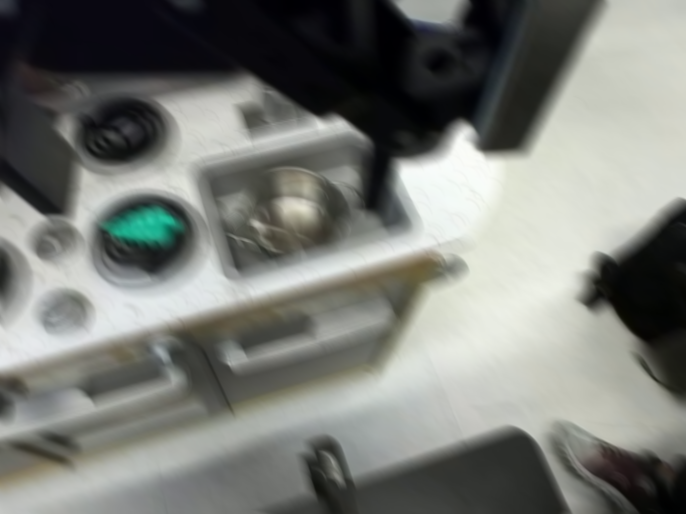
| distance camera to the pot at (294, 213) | 27 inches. |
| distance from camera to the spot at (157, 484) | 40 inches. |
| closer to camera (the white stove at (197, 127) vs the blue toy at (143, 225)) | The blue toy. |
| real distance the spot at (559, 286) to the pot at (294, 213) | 36 inches. |
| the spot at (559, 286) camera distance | 54 inches. |
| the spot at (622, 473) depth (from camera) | 39 inches. |
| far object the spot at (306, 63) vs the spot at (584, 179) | The spot at (584, 179). |
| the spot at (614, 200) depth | 60 inches. |
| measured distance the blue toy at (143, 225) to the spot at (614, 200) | 54 inches. |
